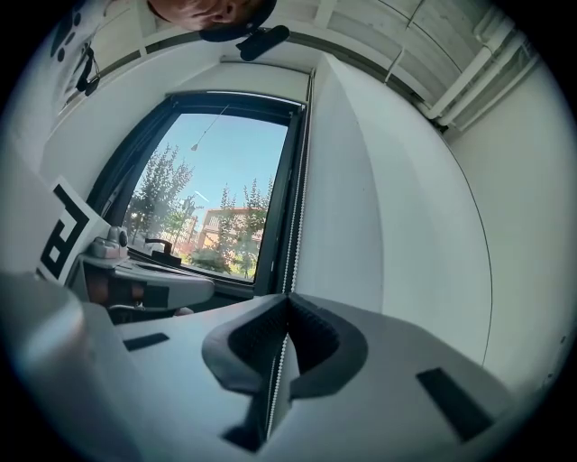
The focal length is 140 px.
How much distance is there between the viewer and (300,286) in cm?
24.8

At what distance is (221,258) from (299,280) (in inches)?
10.63

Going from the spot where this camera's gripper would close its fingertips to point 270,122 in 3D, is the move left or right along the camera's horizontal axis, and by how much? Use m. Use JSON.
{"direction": "left", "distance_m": 0.073}

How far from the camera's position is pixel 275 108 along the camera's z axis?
0.49 meters

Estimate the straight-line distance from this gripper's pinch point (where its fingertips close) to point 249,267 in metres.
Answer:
0.33

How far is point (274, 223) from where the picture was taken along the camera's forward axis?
0.34 m

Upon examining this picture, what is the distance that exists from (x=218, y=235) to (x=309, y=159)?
14.41 inches

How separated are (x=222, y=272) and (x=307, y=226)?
0.30 meters

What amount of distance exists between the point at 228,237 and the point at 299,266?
0.848 feet

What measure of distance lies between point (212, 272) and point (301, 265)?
0.29m

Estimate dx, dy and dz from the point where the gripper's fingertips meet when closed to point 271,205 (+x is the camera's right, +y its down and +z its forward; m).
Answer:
(-0.038, -0.117, 0.249)

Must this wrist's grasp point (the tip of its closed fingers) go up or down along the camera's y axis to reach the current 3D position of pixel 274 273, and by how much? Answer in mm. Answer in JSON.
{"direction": "down", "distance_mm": 52}

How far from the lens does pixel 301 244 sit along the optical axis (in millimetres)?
298

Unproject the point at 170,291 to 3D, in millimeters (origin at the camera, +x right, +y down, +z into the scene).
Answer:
(-103, 54, 91)

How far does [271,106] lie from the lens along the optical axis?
1.591ft

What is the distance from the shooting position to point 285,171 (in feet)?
1.30

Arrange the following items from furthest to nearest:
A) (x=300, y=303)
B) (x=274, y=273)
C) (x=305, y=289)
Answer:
(x=274, y=273), (x=305, y=289), (x=300, y=303)

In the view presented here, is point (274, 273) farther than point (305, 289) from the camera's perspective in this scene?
Yes

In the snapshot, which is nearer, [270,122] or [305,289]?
[305,289]

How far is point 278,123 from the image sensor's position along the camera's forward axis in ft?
1.70

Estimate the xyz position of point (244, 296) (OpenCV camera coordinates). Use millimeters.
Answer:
(-98, 149, 277)

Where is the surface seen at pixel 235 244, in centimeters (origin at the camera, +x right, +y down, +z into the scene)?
(-16.8, 4.6, 41.3)

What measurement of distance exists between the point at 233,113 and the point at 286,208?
55.9cm

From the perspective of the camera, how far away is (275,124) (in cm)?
52.7

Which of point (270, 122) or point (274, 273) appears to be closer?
point (274, 273)

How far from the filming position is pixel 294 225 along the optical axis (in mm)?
312

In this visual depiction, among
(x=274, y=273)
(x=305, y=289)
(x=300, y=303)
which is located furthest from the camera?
(x=274, y=273)
